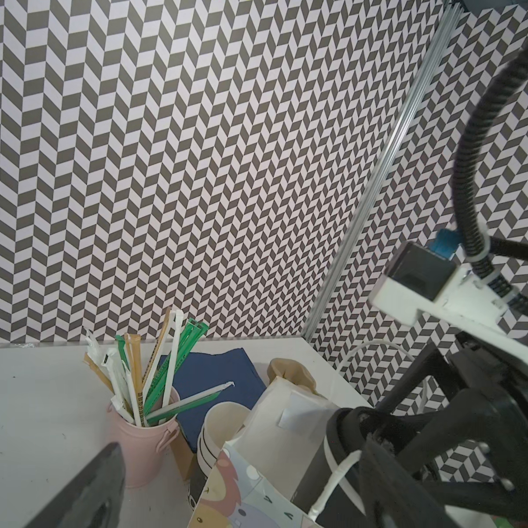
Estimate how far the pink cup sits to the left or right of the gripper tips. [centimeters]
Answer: left by 11 cm
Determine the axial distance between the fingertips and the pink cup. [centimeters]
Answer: 20 cm
